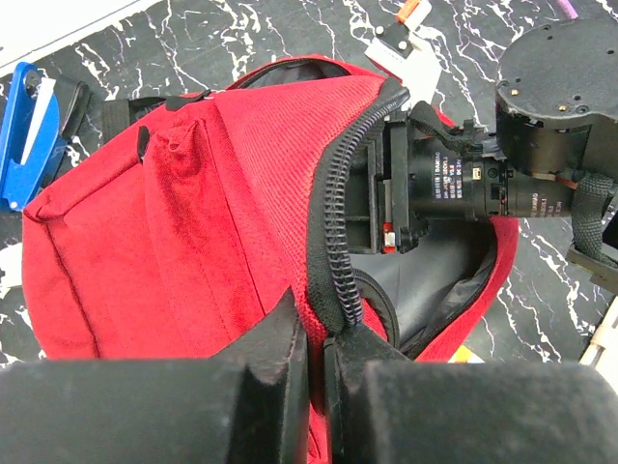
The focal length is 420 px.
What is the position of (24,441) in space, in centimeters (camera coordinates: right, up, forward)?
(-2.0, -1.5, 3.0)

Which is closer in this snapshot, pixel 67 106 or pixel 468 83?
pixel 67 106

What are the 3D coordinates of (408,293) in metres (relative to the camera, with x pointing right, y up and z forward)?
(0.094, -0.057, 0.387)

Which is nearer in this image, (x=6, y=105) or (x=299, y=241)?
(x=299, y=241)

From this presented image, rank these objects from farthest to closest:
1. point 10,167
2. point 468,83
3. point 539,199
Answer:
point 468,83, point 10,167, point 539,199

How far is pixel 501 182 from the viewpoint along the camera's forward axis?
246mm

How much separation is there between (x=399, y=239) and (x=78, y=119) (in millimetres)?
367

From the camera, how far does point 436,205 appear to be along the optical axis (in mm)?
266

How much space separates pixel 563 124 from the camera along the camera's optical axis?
174 mm

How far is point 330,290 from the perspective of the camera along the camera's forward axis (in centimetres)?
10.1

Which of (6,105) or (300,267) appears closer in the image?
(300,267)

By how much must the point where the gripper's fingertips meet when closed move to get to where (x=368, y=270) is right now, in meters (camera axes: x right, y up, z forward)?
(0.053, -0.017, 0.242)

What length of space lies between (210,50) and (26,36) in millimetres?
197

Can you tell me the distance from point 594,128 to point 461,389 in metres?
0.187

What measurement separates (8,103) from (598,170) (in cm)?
50.1

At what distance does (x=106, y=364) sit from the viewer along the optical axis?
0.110 feet

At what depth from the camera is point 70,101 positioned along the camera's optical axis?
0.428m

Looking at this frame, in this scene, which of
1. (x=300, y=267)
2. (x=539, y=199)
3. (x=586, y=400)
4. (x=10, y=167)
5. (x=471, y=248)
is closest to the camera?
(x=586, y=400)

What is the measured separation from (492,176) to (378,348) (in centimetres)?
19.8

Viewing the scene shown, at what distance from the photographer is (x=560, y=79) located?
17.7 cm

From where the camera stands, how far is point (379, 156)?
0.264m

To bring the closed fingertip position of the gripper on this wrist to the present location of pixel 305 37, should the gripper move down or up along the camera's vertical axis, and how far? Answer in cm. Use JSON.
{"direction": "up", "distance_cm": 23.5}

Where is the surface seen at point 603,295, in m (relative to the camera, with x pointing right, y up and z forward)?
(0.315, -0.067, 0.430)

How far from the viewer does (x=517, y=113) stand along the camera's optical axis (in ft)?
0.599

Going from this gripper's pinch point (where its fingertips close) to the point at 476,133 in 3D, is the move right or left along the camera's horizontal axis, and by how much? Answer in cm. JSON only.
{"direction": "right", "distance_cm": 10.4}

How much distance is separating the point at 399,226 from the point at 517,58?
0.374ft

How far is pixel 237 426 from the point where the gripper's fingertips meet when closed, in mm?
115
